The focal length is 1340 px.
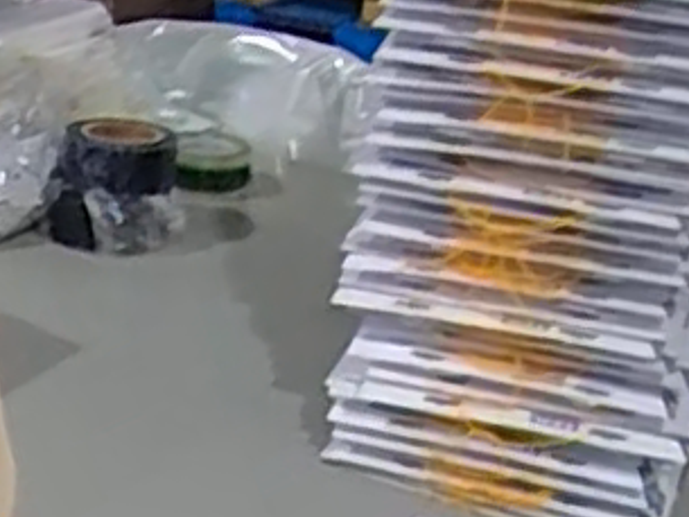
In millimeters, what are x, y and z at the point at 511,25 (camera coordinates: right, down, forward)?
(109, -152, 876)

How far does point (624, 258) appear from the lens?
901mm

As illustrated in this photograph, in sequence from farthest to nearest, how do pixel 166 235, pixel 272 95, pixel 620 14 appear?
1. pixel 272 95
2. pixel 166 235
3. pixel 620 14

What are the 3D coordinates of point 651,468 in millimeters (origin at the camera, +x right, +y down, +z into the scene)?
(212, 145, 939)

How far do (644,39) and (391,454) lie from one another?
34.7 centimetres

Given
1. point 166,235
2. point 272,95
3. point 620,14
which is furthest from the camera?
point 272,95

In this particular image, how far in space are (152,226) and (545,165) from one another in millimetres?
555

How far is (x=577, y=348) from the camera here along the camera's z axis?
927mm

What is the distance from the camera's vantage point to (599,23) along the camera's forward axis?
34.14 inches

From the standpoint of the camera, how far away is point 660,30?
0.86 m

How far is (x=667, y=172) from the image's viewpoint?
0.87 metres

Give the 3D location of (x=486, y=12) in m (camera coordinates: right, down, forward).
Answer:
(0.093, -0.162, 0.882)

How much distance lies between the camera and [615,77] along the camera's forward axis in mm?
864

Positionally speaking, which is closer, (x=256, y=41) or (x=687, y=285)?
(x=687, y=285)

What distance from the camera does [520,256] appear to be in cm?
92.2

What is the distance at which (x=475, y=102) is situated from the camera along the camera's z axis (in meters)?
0.90

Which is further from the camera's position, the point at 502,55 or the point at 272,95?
the point at 272,95

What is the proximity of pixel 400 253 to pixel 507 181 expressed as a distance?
0.310 feet

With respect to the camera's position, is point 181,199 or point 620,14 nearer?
point 620,14

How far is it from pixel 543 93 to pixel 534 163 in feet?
0.16

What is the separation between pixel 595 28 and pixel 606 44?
1.2cm

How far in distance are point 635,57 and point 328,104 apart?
821 mm

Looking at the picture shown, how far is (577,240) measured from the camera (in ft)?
2.98
